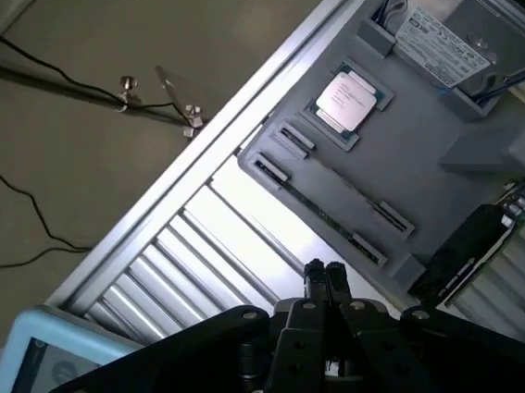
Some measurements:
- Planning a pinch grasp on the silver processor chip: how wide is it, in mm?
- I'd put it at 42 millimeters.
